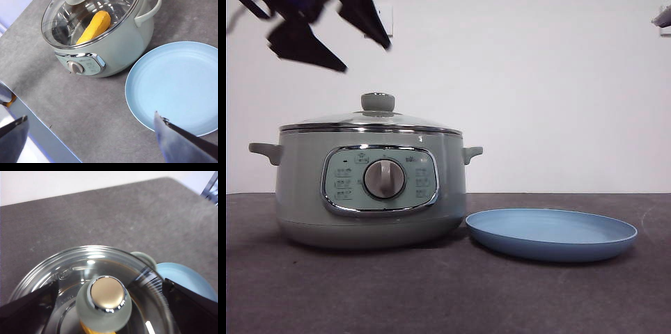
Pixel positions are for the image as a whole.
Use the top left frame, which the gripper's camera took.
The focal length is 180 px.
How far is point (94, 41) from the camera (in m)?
0.335
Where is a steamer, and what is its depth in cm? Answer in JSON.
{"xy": [114, 46], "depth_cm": 34.9}
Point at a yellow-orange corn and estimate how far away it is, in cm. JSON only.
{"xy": [96, 26], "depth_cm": 42.7}
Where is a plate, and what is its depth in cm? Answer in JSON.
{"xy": [178, 86], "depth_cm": 35.7}
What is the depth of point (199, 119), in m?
0.316
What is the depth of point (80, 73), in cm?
41.6
